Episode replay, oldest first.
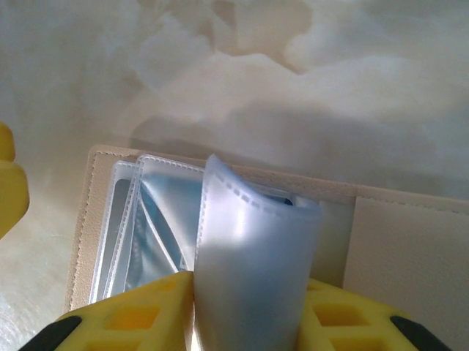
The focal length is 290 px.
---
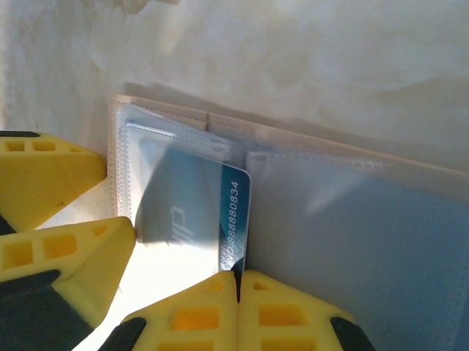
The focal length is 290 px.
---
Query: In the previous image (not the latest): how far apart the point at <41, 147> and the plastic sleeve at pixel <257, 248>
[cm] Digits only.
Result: 12.2
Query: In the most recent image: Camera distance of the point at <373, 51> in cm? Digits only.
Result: 6.8
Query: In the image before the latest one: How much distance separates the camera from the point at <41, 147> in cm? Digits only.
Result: 13.3
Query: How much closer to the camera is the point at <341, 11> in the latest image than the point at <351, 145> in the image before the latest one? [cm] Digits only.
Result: 2.5
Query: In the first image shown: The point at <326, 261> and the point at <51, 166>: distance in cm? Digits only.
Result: 12.4
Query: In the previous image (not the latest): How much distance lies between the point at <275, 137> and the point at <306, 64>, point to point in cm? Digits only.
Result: 2.8
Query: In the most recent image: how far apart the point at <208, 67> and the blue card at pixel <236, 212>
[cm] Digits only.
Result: 5.2
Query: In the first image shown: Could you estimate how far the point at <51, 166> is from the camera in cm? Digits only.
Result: 13.0
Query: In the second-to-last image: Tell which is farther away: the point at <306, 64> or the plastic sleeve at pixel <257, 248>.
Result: point at <306, 64>
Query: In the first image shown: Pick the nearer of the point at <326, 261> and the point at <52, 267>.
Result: point at <326, 261>
